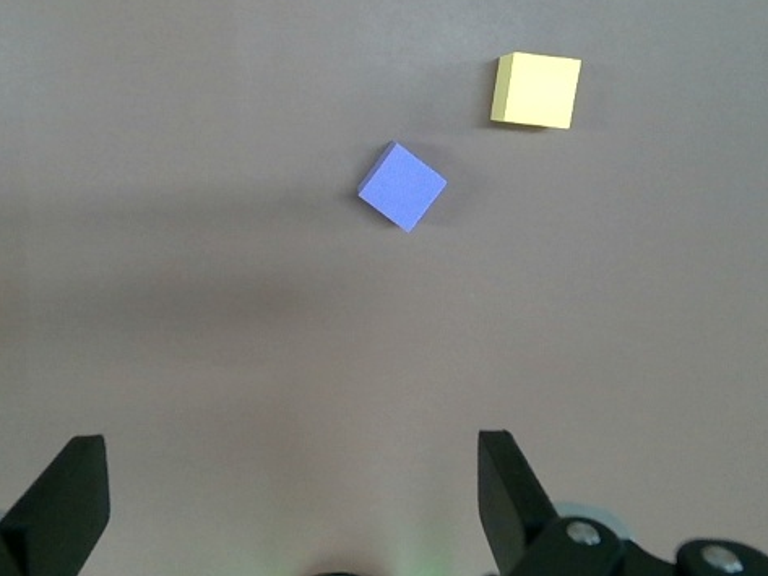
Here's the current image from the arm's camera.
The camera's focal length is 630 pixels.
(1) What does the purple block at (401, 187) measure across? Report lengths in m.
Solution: I'd estimate 0.063 metres.
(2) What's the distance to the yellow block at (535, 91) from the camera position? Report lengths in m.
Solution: Somewhere near 0.561 metres.
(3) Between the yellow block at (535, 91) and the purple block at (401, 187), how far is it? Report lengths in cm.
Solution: Looks like 14.6 centimetres.
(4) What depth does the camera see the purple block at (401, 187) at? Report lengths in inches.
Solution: It's about 22.9 inches away.
